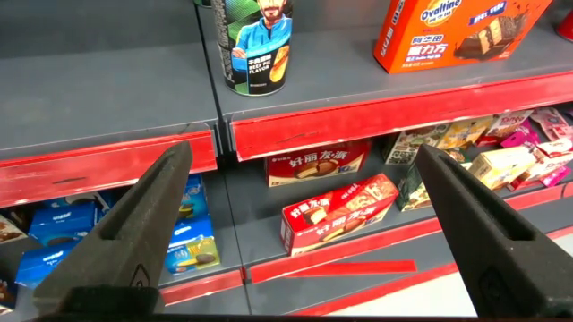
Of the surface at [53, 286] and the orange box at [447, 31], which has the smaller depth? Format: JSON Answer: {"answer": "surface at [53, 286]"}
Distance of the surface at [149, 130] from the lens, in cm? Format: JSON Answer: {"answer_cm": 26.9}
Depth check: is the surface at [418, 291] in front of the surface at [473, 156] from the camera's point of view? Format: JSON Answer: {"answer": false}
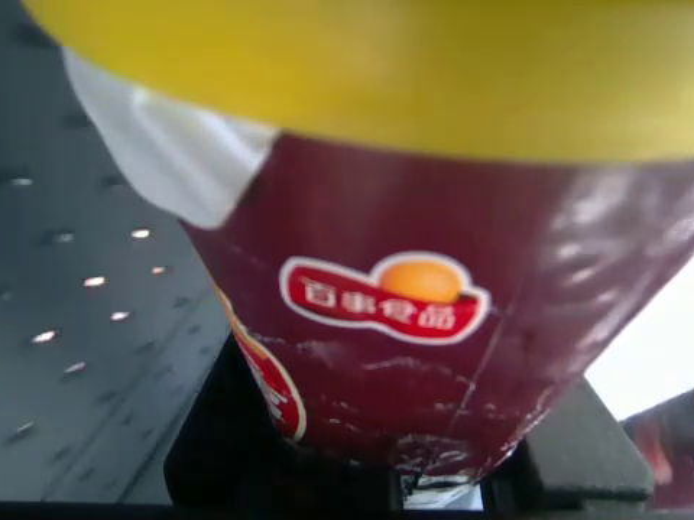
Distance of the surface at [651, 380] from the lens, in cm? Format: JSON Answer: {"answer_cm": 27.6}
